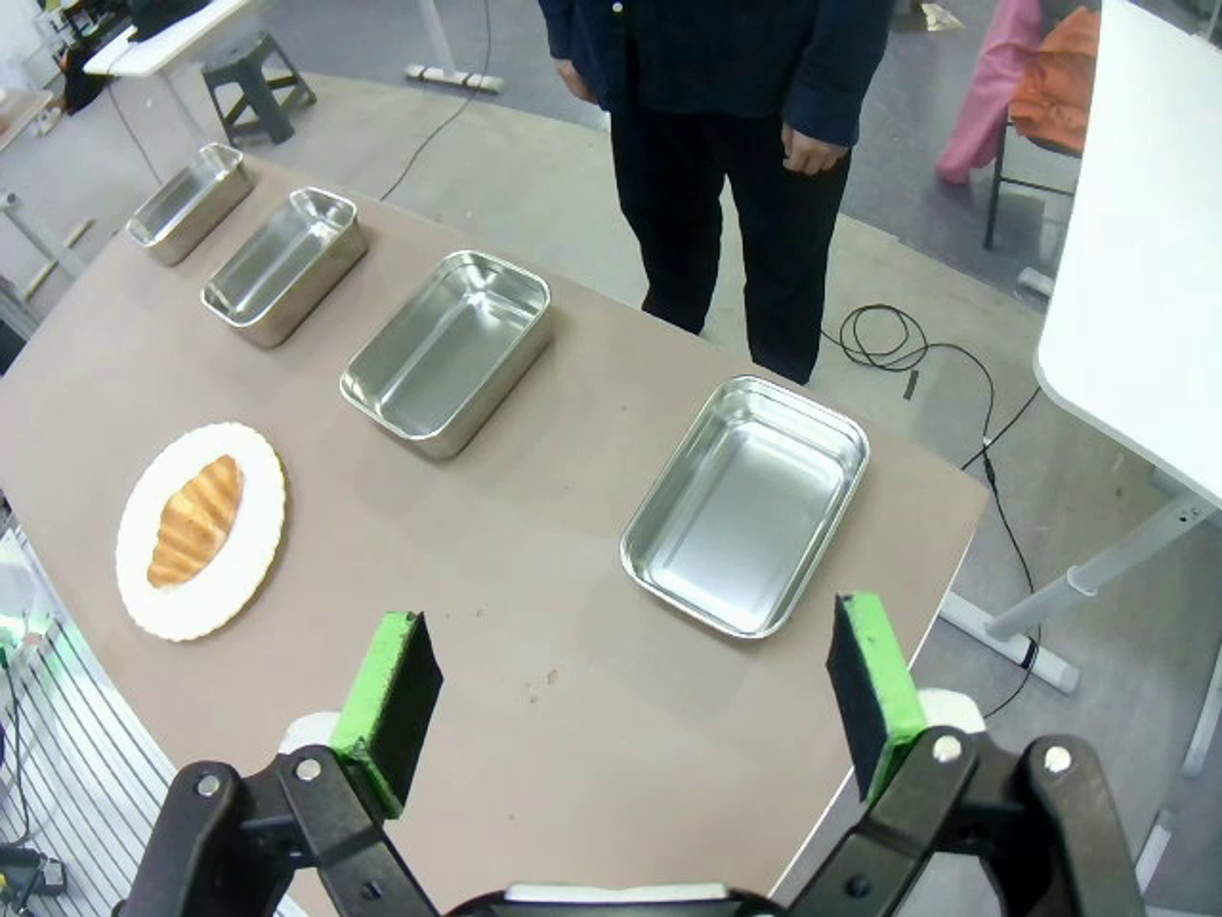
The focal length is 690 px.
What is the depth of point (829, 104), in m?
0.70
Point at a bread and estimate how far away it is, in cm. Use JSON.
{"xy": [197, 516], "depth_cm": 55.4}
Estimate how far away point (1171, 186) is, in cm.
64.4
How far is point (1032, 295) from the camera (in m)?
1.59
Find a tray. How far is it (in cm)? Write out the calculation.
Location: (728, 539)
Endpoints: (668, 464), (826, 546)
Span in the image = √((826 − 668)² + (546 − 464)²) = 178 px
Physical span ≈ 13.4 cm
Depth = focal length × physical span ÷ span in the image = 690 × 13.4 ÷ 178 = 51.9 cm
